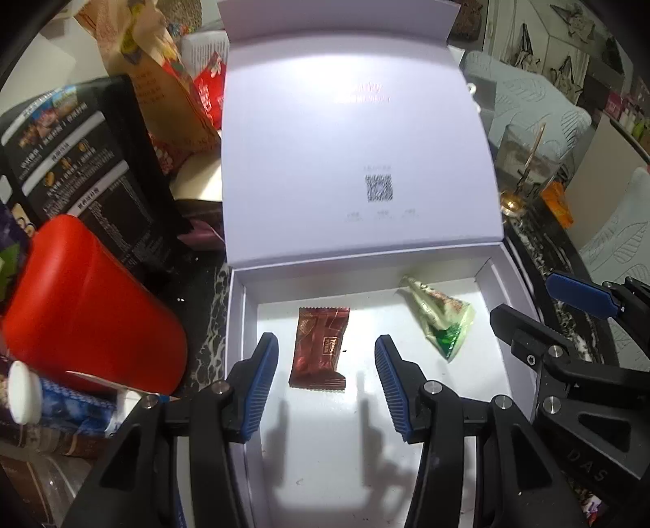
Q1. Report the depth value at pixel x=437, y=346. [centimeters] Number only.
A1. 18.4

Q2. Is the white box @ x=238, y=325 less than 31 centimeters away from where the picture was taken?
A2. Yes

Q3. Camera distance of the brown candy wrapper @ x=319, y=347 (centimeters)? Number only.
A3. 18.2

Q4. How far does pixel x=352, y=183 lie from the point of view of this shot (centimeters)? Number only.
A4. 16.2

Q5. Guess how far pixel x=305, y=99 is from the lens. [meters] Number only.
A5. 0.155

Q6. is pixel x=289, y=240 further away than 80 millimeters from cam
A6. Yes

